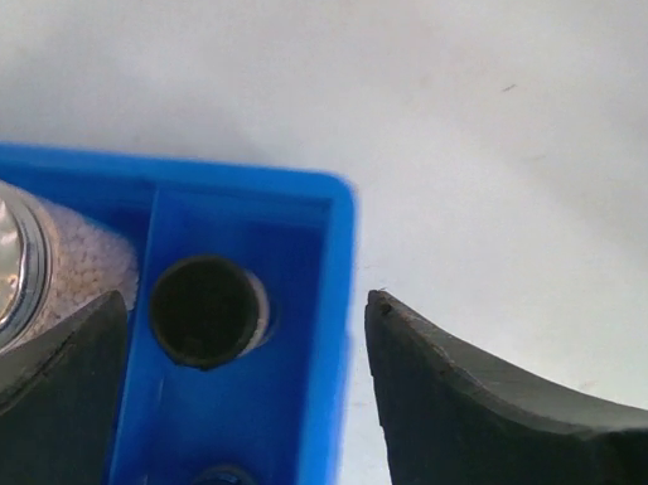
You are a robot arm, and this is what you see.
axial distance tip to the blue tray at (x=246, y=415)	0.030m.
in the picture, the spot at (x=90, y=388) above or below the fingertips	Below.
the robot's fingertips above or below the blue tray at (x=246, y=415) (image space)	Above.
